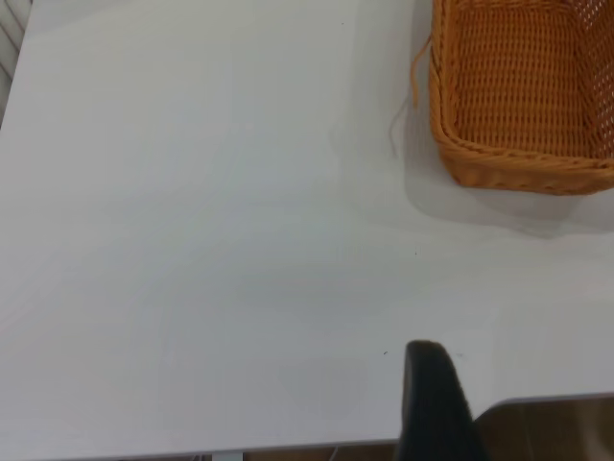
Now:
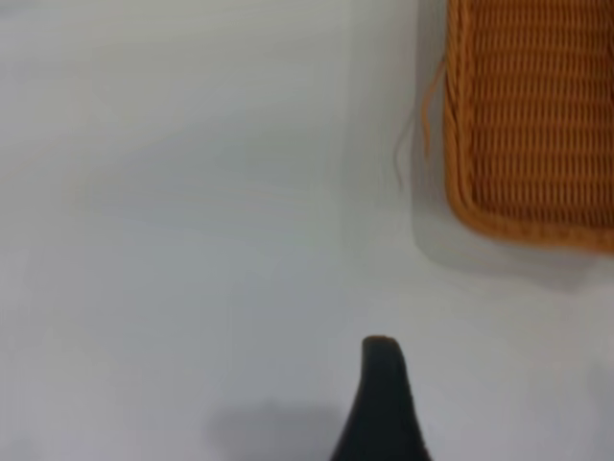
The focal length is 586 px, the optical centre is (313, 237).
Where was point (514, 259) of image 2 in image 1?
[496, 212]
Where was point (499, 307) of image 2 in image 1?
[484, 250]
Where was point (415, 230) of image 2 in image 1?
[408, 188]
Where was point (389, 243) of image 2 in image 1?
[385, 198]
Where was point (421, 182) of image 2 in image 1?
[413, 151]
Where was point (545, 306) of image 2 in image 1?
[525, 250]
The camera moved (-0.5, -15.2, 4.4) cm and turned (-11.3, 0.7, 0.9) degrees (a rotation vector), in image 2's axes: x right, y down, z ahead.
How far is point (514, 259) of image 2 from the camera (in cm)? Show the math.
In image 1: (496, 212)
Lens distortion: small
Without the rotation = (496, 212) rotated by (11.3, -0.7, -0.9) degrees = (492, 91)
Shift in y = 91 - 259 = -168 px
Pixels from centre = 91 - 237 = -146 px
Depth = (focal length × move down - pixels from centre × move ahead) / shift = (586 × (-15.2) - (-146) × 4.4) / (-168) = (-8907.2 - (-642.4)) / (-168) = -8264.8 / (-168) = 49.2 cm
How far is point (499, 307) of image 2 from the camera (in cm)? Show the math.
In image 1: (484, 250)
Lens distortion: small
Without the rotation = (484, 250) rotated by (11.3, -0.7, -0.9) degrees = (478, 131)
Shift in y = 131 - 307 = -176 px
Pixels from centre = 131 - 237 = -106 px
Depth = (focal length × move down - pixels from centre × move ahead) / shift = (586 × (-15.2) - (-106) × 4.4) / (-176) = (-8907.2 - (-466.4)) / (-176) = -8440.8 / (-176) = 48.0 cm
